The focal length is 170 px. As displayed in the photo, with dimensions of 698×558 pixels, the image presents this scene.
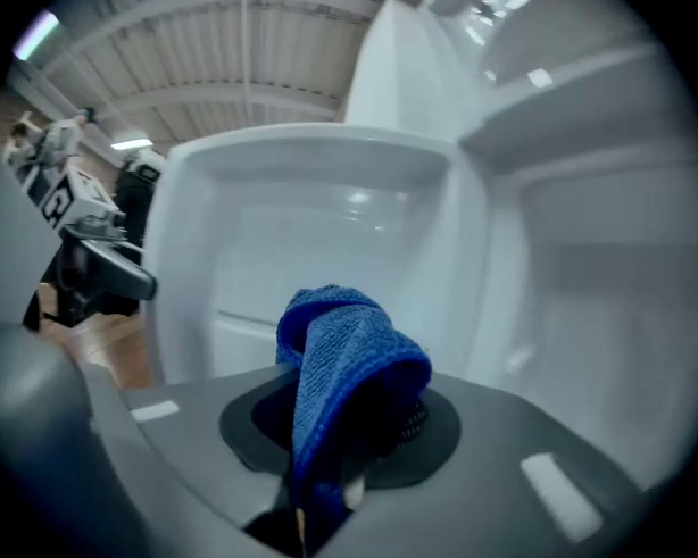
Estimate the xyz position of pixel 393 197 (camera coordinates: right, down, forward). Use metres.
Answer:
(0.046, -0.084, 0.164)

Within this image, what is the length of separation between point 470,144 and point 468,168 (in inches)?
0.89

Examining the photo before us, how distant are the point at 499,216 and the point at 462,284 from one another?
6.0 cm

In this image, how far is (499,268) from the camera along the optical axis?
104 millimetres

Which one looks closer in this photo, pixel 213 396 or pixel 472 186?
pixel 213 396

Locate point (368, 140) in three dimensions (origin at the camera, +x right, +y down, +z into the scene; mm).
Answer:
(17, -112, 116)

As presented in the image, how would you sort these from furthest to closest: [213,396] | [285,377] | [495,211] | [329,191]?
[329,191] > [495,211] > [285,377] > [213,396]

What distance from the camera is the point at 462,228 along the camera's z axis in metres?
0.112

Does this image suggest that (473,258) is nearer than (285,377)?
No

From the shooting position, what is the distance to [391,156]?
0.419ft

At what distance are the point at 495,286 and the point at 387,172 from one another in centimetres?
13.5

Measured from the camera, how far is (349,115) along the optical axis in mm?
671

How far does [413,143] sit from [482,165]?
0.192ft

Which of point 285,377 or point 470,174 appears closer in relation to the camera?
point 285,377

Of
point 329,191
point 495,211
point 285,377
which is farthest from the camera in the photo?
point 329,191

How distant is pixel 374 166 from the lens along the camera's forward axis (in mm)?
142

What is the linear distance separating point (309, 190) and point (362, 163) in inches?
2.50

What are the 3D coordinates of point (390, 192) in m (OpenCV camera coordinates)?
(0.043, -0.089, 0.163)

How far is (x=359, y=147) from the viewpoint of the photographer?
124mm

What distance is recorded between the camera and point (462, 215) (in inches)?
4.38

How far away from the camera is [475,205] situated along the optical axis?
10.7 cm

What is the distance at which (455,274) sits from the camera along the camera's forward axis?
0.117 metres

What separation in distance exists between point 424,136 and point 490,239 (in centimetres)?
9.7
